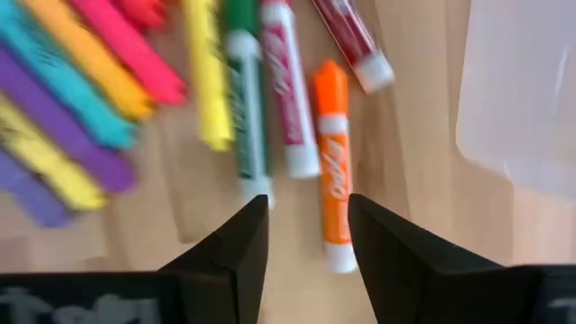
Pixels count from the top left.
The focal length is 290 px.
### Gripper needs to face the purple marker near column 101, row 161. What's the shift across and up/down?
4.2in left, 0.1in up

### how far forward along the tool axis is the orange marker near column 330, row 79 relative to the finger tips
about 2.5in

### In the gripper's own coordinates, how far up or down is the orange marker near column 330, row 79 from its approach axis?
1.6in up

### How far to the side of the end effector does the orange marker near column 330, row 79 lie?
0.5in right

